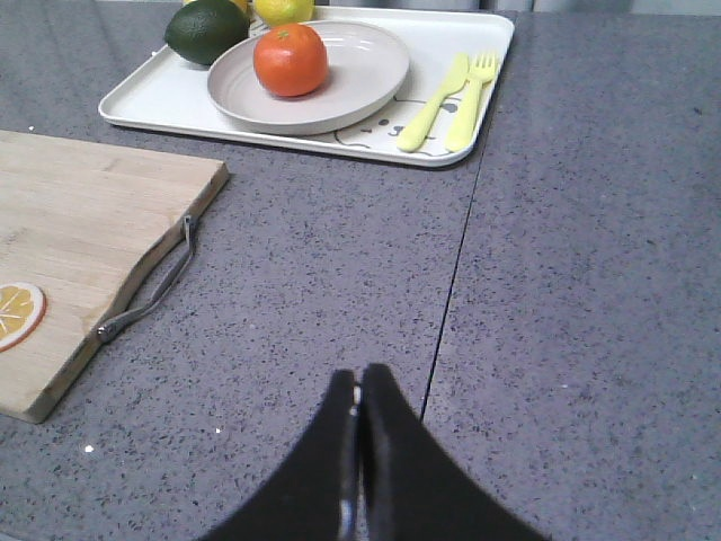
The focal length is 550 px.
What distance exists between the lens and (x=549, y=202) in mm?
421

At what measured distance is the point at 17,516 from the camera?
293mm

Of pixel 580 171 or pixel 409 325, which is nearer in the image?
pixel 409 325

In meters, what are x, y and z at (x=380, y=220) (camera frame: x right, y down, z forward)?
(0.018, -0.028, 0.423)

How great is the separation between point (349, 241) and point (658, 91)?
328mm

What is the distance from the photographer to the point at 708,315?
0.340 meters

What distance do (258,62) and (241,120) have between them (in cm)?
7.1

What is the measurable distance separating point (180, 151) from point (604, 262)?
0.371 metres

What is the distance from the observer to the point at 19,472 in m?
0.310

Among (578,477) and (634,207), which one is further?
(634,207)

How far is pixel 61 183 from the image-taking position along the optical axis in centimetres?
46.9

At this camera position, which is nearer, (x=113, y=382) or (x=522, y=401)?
(x=522, y=401)

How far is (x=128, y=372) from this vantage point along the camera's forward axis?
349 mm

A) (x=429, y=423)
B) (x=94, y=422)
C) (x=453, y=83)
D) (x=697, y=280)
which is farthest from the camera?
(x=453, y=83)

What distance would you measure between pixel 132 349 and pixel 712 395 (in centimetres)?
34.4

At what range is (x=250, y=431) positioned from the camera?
31.4cm

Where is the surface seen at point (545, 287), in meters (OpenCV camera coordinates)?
(0.124, 0.020, 0.365)

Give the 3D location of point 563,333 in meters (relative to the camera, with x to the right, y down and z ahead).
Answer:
(0.126, 0.046, 0.340)

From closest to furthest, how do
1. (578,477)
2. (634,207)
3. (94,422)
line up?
(578,477) → (94,422) → (634,207)

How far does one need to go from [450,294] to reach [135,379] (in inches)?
8.15

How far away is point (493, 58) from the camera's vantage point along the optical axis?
55.8 centimetres

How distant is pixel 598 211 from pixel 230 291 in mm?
273

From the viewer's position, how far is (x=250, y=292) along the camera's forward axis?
1.262 feet
